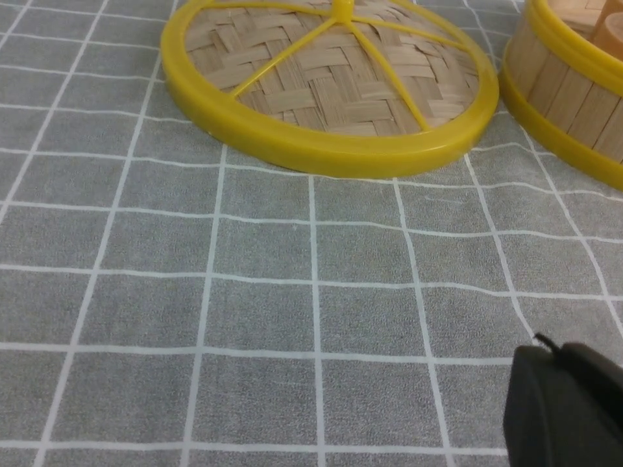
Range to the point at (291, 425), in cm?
20.9 cm
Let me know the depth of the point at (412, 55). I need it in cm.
34.9 cm
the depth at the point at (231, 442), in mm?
201 mm
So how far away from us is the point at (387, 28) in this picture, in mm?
356 mm
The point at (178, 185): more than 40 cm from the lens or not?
nope
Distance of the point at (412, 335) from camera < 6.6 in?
nope
